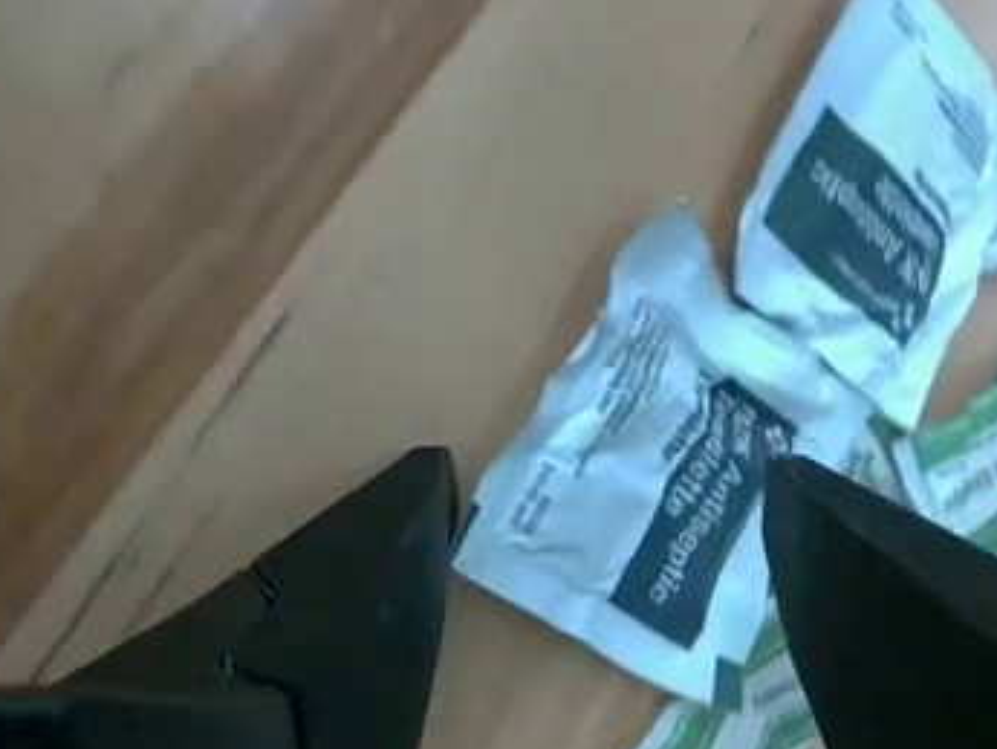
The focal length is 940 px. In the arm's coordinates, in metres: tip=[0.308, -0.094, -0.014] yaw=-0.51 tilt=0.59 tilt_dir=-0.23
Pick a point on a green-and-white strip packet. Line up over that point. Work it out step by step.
Green-and-white strip packet: at (981, 464)
Spot straight below the gripper: (584, 497)
Offset right in the picture: about 0.087 m
Offset up in the picture: about -0.012 m, ignoring height (the point only appears above the landing spot because of the viewpoint)
Picture right, in the arm's axes = (cos(yaw), sin(yaw)) = (cos(-0.51), sin(-0.51)) = (0.873, -0.488)
Picture up, in the arm's axes = (-sin(yaw), cos(yaw)) = (0.488, 0.873)
Move = offset right * picture right + offset up * picture up = 0.087 * (0.873, -0.488) + (-0.012) * (0.488, 0.873) = (0.070, -0.053) m
New position = tip + move = (0.308, -0.094) + (0.070, -0.053) = (0.378, -0.147) m
Distance to move = sqrt(0.070^2 + (-0.053)^2) = 0.088 m
Lined up before moving (within 0.02 m)? 0.088 >= 0.02, so no
